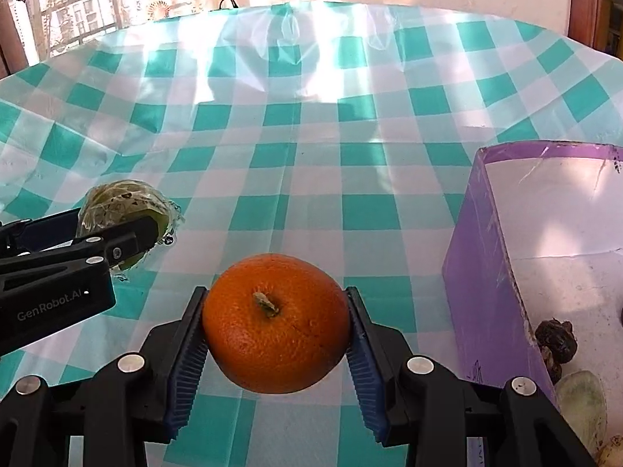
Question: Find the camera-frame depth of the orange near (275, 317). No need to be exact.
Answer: About 9 centimetres.

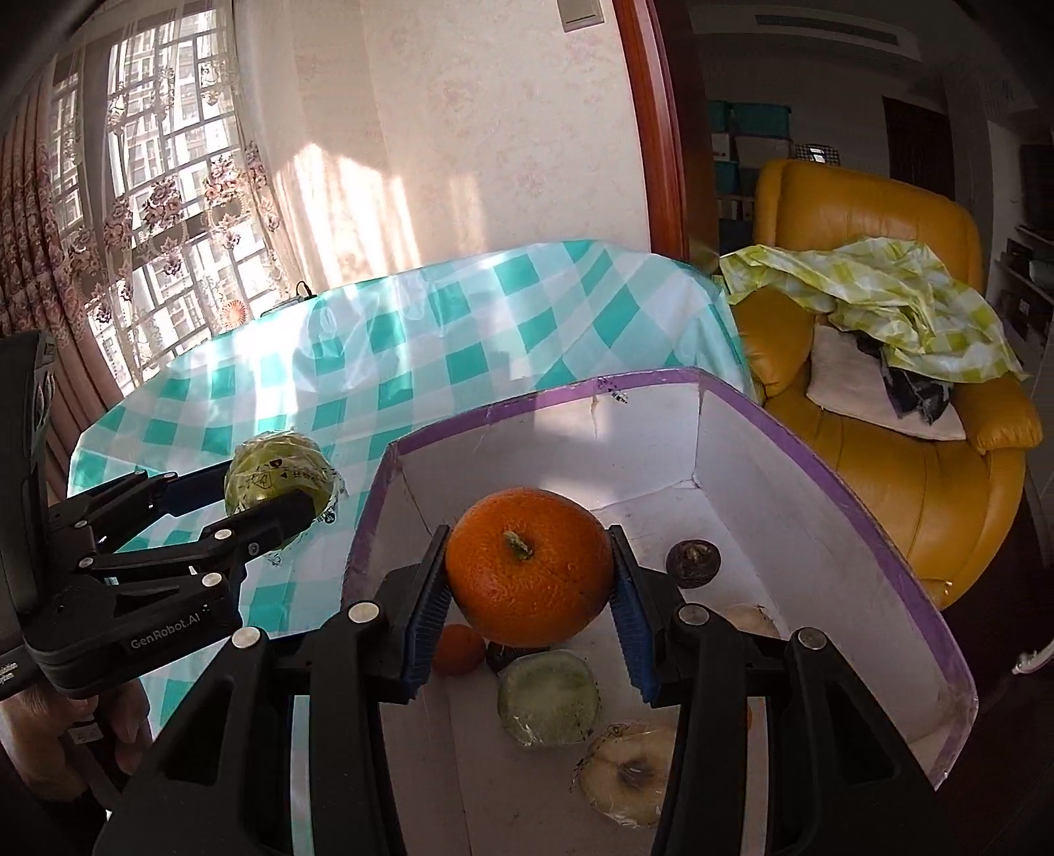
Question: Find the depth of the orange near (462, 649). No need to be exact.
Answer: About 23 centimetres.

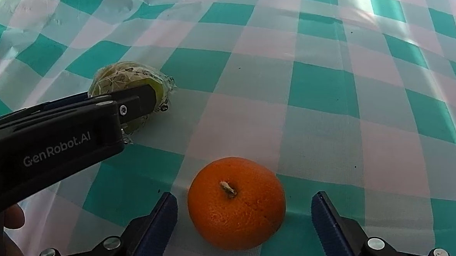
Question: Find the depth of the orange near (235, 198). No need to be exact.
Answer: About 9 centimetres.

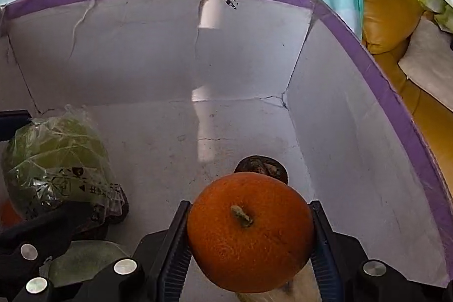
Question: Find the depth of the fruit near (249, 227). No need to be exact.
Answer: About 9 centimetres.

